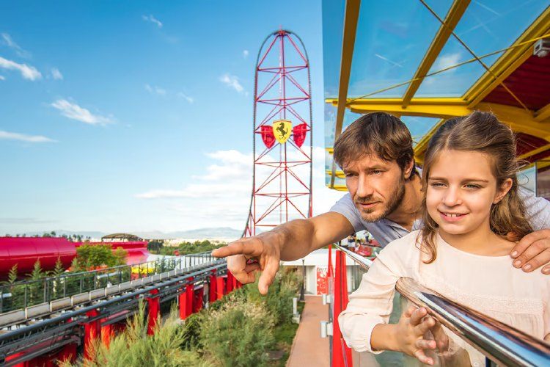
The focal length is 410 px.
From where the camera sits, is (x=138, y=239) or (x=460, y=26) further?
(x=138, y=239)

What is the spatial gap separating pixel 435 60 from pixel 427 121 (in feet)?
9.09

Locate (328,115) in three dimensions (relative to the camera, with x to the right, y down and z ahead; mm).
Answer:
(1064, -1339, 8133)

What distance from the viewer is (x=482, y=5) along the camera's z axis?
4047 mm

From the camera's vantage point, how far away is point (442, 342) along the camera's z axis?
0.73 metres

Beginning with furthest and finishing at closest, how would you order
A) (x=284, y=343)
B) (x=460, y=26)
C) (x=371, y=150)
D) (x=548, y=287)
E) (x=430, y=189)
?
(x=284, y=343)
(x=460, y=26)
(x=371, y=150)
(x=430, y=189)
(x=548, y=287)

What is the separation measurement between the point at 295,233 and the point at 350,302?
385mm

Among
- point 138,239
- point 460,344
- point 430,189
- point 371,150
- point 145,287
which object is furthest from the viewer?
point 138,239

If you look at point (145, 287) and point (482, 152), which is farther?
point (145, 287)

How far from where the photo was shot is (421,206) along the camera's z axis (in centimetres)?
161

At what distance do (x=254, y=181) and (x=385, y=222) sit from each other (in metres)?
20.2

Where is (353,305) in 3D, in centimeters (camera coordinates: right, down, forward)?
(22, 34, 116)

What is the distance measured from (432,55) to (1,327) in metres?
6.50

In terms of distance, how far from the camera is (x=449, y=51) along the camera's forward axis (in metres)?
5.01

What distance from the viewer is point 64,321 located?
6535 millimetres

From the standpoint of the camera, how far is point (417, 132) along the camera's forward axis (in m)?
8.60

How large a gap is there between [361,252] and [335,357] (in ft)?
9.20

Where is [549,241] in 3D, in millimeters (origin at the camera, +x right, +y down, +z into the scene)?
(665, 139, 999)

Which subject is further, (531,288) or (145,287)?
(145,287)

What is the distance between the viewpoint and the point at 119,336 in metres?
4.38

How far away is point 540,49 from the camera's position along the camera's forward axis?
3.81 meters

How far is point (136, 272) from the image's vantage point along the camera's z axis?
35.7 feet

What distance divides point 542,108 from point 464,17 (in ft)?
8.13
